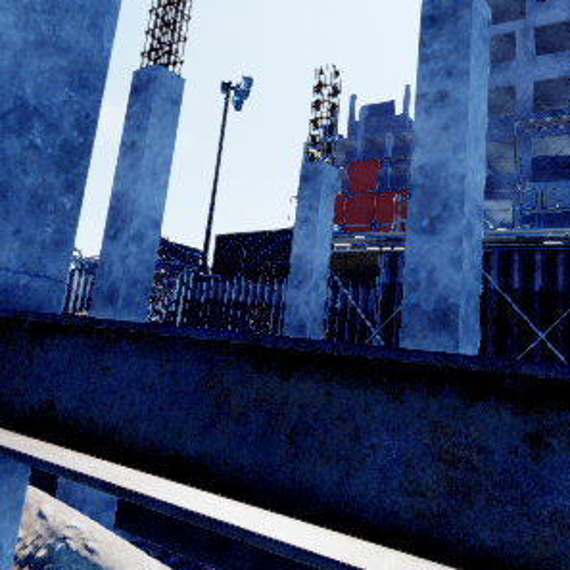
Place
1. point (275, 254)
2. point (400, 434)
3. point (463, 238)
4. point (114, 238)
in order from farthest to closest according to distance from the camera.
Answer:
point (275, 254)
point (114, 238)
point (463, 238)
point (400, 434)

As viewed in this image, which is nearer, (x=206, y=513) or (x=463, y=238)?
(x=206, y=513)

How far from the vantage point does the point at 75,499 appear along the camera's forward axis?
8.75 meters

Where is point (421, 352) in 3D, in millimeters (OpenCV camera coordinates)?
(229, 105, 1065)

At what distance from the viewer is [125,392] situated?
1.68m

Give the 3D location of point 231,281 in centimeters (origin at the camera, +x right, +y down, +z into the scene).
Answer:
(-270, -40, 3083)

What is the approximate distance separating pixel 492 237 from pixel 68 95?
1274 centimetres

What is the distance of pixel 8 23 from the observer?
2163 millimetres

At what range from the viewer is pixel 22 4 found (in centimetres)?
220

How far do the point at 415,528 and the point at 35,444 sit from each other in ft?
3.62

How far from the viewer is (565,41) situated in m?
41.9

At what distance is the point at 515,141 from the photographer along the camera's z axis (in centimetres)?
3770

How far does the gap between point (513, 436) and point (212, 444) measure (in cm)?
68

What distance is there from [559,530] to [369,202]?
7084cm

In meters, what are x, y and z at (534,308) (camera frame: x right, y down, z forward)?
(5.86, 0.43, 14.76)

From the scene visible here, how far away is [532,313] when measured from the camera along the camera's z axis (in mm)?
14817

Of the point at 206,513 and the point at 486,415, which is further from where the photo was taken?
the point at 206,513

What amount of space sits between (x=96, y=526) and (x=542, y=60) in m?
42.2

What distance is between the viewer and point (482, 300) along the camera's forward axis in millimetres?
15565

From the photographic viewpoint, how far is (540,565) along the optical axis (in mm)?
1065

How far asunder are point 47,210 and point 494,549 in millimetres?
1928

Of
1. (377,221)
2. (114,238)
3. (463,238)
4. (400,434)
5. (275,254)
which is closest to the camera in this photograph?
(400,434)

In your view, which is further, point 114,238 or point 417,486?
point 114,238
